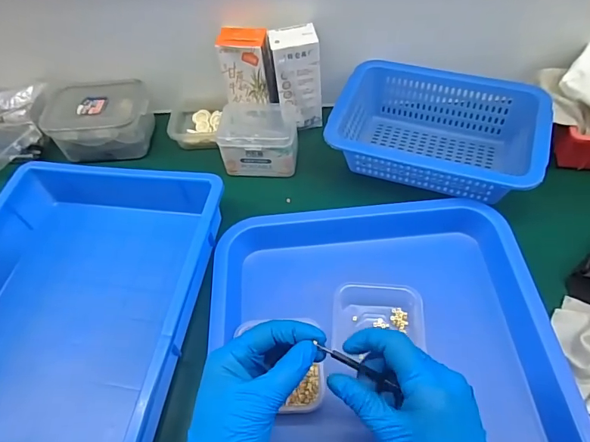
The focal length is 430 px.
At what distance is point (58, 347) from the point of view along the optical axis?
428 millimetres

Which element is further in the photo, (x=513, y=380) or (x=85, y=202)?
(x=85, y=202)

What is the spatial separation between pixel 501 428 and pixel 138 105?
0.539 meters

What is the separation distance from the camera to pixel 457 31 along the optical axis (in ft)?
1.864

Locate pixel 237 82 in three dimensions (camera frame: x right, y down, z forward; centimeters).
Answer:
(-7.1, -17.0, 53.7)

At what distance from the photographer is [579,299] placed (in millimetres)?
426

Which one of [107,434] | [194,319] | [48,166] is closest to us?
[107,434]

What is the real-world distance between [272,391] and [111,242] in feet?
1.024

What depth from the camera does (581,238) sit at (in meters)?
0.451

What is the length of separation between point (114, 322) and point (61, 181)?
19.3 centimetres

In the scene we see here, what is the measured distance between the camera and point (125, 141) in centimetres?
55.6

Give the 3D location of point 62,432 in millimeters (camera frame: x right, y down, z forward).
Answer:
(-206, 187, 385)

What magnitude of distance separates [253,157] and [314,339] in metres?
0.277

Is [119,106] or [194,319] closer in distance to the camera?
[194,319]

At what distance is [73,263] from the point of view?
493 millimetres

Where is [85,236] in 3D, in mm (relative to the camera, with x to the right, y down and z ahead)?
(-247, 18, 511)

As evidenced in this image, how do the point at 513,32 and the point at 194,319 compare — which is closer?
the point at 194,319

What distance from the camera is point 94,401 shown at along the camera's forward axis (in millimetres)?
400

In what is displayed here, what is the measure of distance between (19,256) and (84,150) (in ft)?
0.522

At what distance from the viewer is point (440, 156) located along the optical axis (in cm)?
54.3

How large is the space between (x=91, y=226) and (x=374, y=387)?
383 millimetres

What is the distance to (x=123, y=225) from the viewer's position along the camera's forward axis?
50.9 centimetres

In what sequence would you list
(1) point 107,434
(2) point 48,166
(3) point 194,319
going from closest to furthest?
1. (1) point 107,434
2. (3) point 194,319
3. (2) point 48,166
